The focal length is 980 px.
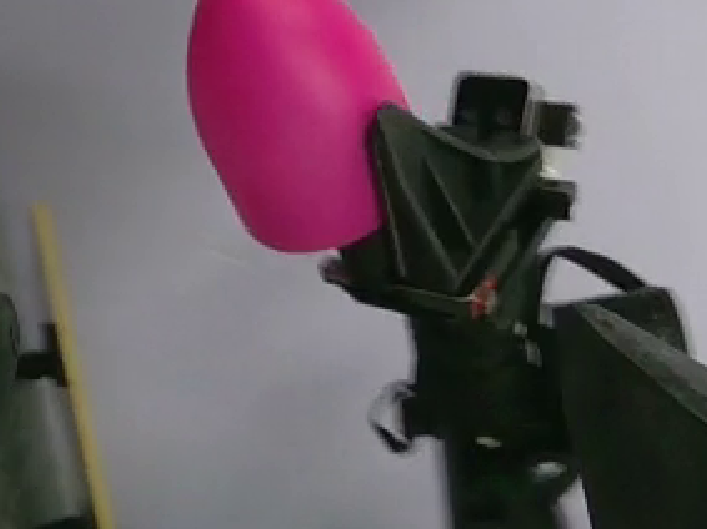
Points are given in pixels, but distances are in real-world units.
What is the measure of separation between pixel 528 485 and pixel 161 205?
0.553 meters

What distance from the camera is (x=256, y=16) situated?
1.092ft

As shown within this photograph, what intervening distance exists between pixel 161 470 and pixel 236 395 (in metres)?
0.103

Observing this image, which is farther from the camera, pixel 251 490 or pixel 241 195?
pixel 251 490

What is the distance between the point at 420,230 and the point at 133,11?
67.4 centimetres

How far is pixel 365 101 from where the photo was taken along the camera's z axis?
14.09 inches

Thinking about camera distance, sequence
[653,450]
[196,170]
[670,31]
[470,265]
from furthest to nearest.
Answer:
[196,170]
[670,31]
[470,265]
[653,450]

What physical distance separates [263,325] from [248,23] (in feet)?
1.977

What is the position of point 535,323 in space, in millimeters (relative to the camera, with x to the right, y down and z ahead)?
(86, 27, 475)

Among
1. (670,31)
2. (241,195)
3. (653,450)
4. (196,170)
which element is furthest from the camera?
(196,170)

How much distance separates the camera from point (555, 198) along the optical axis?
44.2 cm

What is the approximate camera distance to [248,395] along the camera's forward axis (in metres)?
0.917

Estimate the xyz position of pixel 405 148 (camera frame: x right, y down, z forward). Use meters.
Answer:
(0.019, -0.044, 0.371)

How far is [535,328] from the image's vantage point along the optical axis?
1.558ft

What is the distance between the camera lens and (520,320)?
0.463 meters

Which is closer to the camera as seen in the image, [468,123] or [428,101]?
[468,123]

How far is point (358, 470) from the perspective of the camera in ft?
2.950

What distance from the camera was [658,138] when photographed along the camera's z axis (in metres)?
0.873

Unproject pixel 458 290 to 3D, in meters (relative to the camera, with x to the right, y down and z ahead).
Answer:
(0.041, 0.010, 0.391)

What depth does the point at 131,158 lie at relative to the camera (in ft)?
3.115

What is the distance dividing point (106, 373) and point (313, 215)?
2.071 feet

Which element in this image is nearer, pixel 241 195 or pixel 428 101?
pixel 241 195

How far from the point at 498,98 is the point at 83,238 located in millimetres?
577
